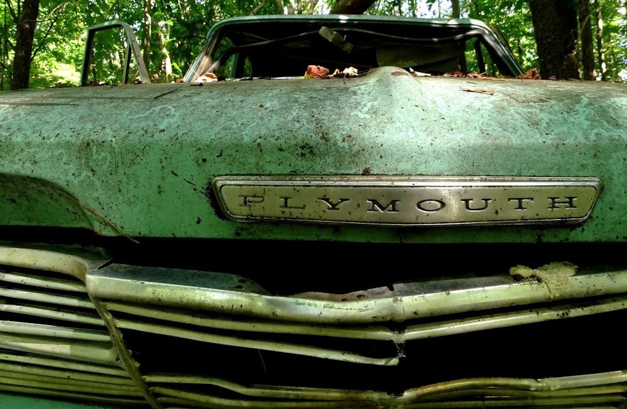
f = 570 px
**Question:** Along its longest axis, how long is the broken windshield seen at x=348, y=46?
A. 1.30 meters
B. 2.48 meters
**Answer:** A

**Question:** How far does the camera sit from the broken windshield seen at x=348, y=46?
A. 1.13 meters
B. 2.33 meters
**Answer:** B

